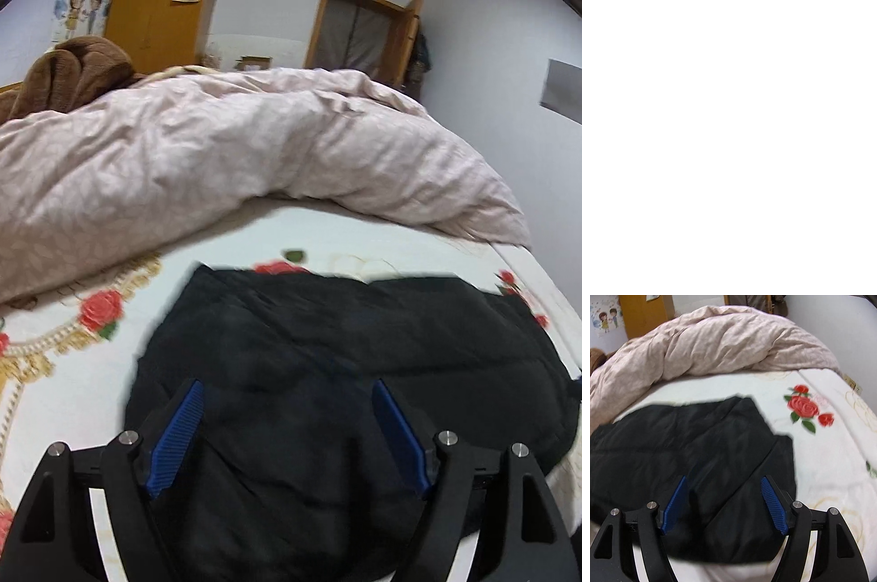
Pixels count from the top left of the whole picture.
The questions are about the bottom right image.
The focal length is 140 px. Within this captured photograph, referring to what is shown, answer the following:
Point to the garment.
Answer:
(680, 449)

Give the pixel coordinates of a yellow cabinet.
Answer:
(644, 312)

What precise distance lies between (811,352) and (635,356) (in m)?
0.693

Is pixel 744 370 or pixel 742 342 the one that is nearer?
pixel 742 342

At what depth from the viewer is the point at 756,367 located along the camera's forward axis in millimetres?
487

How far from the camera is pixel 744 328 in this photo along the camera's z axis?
1.265 feet

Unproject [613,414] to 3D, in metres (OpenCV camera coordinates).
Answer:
(-0.495, -0.108, 0.395)

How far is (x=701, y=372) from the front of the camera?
0.492 meters

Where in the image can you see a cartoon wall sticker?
(607, 319)

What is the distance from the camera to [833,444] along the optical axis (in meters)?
0.240

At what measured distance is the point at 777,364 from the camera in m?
0.452

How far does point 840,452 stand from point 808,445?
0.080 meters

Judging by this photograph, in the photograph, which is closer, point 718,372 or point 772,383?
point 772,383

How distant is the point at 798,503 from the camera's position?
2.84 inches

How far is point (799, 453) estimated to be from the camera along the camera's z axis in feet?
0.803

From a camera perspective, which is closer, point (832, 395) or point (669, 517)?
point (669, 517)

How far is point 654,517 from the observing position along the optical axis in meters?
0.058

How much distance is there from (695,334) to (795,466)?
52.5 centimetres

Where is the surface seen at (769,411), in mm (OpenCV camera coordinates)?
(93, -69, 331)

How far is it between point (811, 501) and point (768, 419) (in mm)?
205
